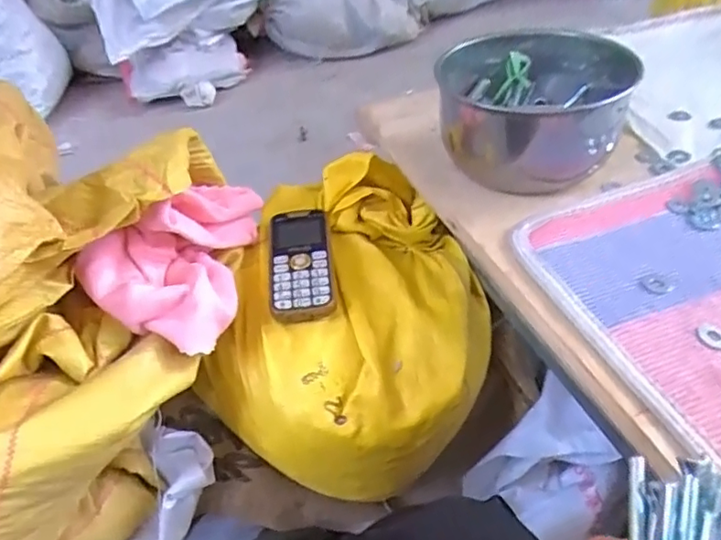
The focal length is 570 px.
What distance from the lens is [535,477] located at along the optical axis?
1.979ft

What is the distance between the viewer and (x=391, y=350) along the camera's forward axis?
1.631 ft

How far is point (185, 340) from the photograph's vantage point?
45.2 cm

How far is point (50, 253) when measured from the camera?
41.9 cm

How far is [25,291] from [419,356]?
1.046 feet

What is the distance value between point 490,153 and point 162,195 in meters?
0.285

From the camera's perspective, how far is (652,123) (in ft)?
1.950

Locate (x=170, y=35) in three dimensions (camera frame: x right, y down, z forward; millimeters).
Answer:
(-625, -774, 1851)

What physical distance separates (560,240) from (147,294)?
1.094 ft

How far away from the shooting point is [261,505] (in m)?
0.554

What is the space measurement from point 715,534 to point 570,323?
0.575 ft

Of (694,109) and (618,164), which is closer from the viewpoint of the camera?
(618,164)

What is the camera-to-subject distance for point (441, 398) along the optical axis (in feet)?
1.565

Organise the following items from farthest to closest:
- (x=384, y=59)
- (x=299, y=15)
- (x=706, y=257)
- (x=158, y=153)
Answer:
(x=384, y=59) → (x=299, y=15) → (x=158, y=153) → (x=706, y=257)

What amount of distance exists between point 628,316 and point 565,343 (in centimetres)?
4.4

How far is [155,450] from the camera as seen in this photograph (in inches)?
20.47

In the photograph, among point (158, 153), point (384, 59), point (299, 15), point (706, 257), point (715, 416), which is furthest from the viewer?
point (384, 59)

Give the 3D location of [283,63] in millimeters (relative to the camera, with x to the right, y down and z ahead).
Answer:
(-291, -777, 2131)

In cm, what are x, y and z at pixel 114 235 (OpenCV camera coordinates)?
(-21.2, -3.0, 48.7)

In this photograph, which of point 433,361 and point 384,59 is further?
point 384,59

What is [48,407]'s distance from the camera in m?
0.414

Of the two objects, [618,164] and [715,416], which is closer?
[715,416]

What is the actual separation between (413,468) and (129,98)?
1.670m
